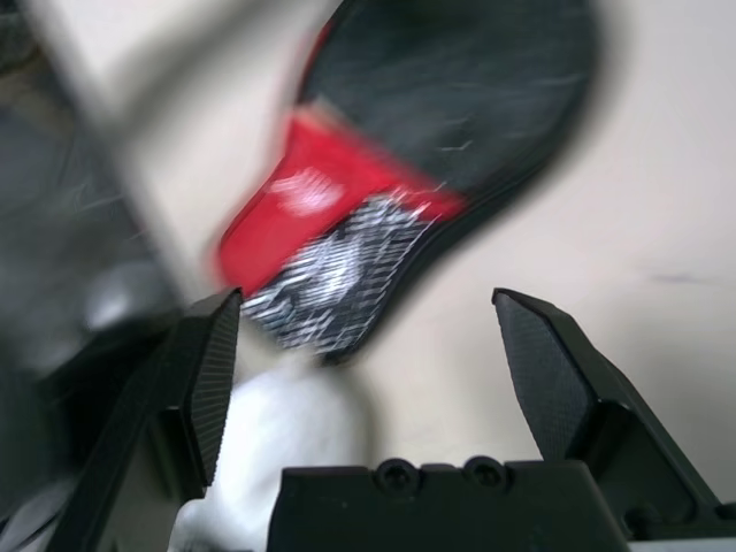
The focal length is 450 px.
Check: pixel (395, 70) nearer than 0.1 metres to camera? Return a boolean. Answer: false
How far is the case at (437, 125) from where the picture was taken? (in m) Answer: Roughly 0.281 metres.
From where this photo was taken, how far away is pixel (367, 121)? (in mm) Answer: I'd say 295 millimetres.
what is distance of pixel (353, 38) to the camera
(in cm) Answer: I'd estimate 29.2 centimetres.
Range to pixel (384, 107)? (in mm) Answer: I'd estimate 290 millimetres.
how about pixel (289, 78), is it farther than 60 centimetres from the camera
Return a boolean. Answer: false
